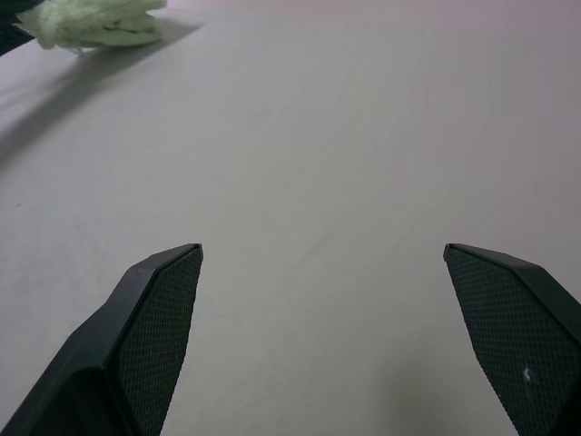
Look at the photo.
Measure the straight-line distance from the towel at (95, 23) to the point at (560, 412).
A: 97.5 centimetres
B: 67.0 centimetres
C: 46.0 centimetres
C
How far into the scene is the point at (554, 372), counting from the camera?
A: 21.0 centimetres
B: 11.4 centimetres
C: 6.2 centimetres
C
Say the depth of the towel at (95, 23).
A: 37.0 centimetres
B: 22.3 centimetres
A
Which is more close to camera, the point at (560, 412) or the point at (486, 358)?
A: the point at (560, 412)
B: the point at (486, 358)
A
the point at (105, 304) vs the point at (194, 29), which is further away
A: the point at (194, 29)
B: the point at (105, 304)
A
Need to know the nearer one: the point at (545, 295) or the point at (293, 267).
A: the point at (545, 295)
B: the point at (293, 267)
A
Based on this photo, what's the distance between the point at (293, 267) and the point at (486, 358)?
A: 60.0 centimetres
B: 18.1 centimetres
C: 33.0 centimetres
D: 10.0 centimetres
D
